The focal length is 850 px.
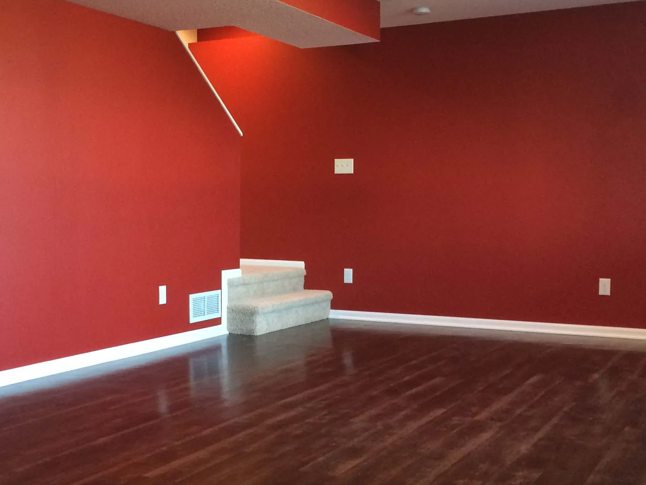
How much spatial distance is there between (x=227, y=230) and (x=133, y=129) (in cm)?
126

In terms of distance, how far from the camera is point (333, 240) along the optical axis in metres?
7.24

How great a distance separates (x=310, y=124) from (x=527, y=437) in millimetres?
4309

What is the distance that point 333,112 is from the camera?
717 centimetres

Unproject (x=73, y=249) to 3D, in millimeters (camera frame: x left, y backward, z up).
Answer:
(1416, -4774, -41)

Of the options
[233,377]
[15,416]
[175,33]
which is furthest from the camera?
[175,33]

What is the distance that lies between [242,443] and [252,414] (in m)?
0.47

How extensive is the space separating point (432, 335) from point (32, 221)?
302cm

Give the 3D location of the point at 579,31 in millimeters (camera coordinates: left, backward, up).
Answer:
(-1837, -6291, 1514)

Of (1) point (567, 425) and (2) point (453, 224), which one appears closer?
(1) point (567, 425)

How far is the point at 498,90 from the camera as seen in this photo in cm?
657

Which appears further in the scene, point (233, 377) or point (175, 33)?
point (175, 33)

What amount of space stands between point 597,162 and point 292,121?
252 cm

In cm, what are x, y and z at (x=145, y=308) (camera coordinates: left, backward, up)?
(114, -539, -42)

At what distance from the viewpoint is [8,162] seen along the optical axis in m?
4.32

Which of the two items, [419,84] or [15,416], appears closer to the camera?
[15,416]

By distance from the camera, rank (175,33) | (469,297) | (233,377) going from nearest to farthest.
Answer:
1. (233,377)
2. (175,33)
3. (469,297)

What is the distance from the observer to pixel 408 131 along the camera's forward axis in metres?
6.90

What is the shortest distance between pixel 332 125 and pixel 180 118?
6.01 ft

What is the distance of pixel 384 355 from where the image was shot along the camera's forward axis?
536 cm

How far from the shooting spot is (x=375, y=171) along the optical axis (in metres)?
7.04

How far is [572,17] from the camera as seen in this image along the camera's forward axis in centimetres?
631

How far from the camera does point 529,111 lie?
6476 mm
